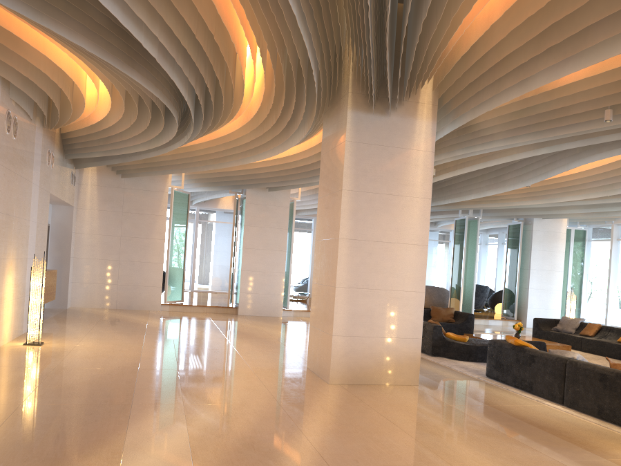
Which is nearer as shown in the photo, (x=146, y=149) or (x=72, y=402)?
(x=72, y=402)

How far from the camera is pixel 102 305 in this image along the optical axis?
16.5 m

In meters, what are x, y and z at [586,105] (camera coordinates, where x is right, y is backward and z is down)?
(3.46, -7.65, -1.60)

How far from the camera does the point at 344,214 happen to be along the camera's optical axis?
788 centimetres

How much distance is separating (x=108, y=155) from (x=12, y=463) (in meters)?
9.65

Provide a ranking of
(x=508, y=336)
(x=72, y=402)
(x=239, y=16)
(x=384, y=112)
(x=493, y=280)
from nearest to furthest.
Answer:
(x=72, y=402) → (x=239, y=16) → (x=384, y=112) → (x=508, y=336) → (x=493, y=280)

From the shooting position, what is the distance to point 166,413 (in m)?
5.84

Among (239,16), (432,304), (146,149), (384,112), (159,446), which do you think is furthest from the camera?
(432,304)

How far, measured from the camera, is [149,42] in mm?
6260

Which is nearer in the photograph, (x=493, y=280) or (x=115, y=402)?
(x=115, y=402)

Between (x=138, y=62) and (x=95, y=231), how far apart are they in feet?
33.6

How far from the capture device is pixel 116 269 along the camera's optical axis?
16.6 metres

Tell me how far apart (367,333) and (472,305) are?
12084 mm

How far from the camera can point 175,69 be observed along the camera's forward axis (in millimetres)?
7246

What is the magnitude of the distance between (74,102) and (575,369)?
9.93 m

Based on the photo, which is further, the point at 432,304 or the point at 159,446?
the point at 432,304

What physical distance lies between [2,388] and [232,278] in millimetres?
11786

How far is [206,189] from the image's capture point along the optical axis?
723 inches

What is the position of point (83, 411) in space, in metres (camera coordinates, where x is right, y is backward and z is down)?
(-2.12, -5.72, 1.67)

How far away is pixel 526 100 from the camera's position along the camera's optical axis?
8296 millimetres

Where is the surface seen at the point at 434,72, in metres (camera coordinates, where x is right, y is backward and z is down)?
(1.56, -7.74, -2.00)

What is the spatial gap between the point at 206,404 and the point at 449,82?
4799 millimetres

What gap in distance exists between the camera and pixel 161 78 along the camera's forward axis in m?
7.90
